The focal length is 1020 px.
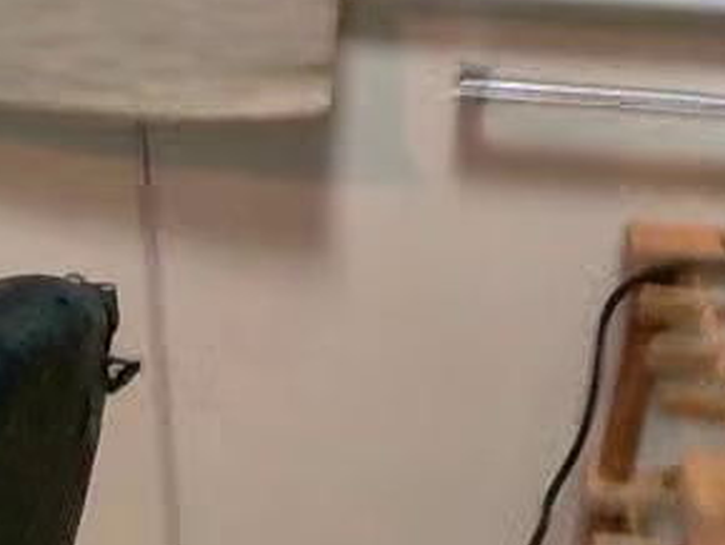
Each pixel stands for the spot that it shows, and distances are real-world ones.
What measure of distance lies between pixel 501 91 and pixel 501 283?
0.404ft

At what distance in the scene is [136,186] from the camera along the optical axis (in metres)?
0.61

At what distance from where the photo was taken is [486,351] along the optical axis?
63.3cm

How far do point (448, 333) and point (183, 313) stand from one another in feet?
0.56

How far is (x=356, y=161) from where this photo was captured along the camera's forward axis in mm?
583

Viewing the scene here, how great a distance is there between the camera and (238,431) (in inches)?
27.51

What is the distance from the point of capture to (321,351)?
65.4 centimetres

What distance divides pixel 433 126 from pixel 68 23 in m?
0.21

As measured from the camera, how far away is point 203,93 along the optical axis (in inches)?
21.55

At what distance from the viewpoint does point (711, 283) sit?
0.54 m

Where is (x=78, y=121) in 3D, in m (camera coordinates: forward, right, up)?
(0.598, -0.168, 0.090)

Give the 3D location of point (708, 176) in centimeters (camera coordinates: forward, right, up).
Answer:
(55.3, 18.9, 5.4)

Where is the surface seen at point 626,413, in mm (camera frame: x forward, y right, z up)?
(602, 154, -82)

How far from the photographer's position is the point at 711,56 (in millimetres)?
520

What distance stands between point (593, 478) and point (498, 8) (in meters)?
0.30

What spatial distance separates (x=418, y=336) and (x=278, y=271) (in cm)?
9.6

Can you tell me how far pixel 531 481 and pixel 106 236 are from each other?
0.32m

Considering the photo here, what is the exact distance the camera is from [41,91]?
0.56m
